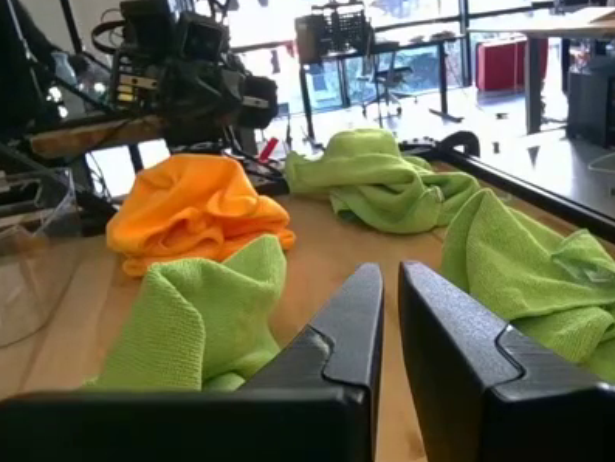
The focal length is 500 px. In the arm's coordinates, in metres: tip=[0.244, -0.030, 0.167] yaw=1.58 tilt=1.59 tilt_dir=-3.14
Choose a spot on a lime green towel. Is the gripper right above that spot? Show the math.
Lime green towel: at (194, 344)
Going straight down, the gripper lands: below the picture
Offset right in the picture ≈ -0.097 m
Offset up in the picture ≈ 0.110 m
Picture right, in the arm's axes = (cos(yaw), sin(yaw)) = (cos(1.58), sin(1.58)) = (-0.009, 1.000)
Picture up, in the arm's axes = (-sin(yaw), cos(yaw)) = (-1.000, -0.009)
Move = offset right × picture right + offset up × picture up = -0.097 × (-0.009, 1.000) + 0.110 × (-1.000, -0.009) = (-0.109, -0.098) m
Target = tip + move = (0.244, -0.030) + (-0.109, -0.098) = (0.135, -0.128) m
Distance to move = √((-0.109)² + (-0.098)²) = 0.147 m
Lined up (within 0.02 m)? 0.147 ≥ 0.02, so no
